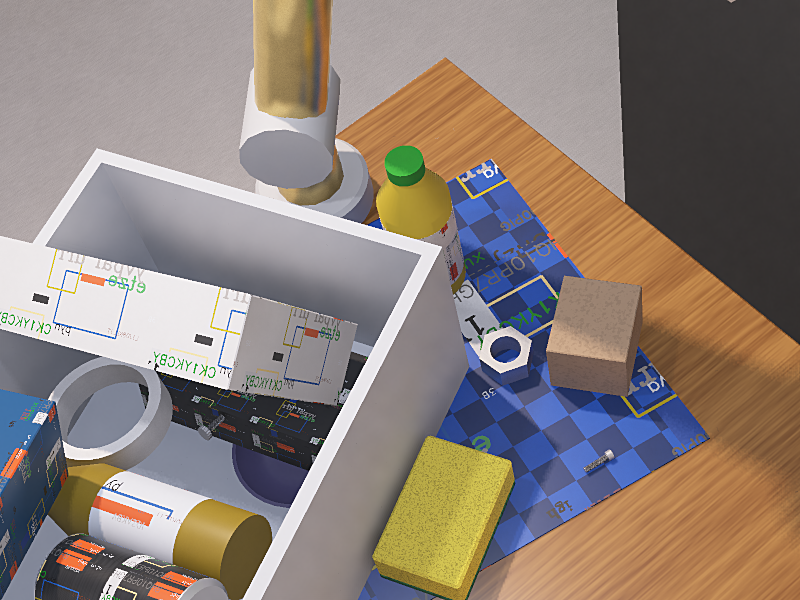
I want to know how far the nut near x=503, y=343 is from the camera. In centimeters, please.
Roughly 115.2 cm.
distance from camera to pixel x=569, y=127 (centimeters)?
About 211.8 cm from the camera.
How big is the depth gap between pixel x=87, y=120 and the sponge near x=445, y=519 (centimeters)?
I'd say 123.4 cm.
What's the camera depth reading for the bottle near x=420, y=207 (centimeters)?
I'd estimate 109.9 cm.
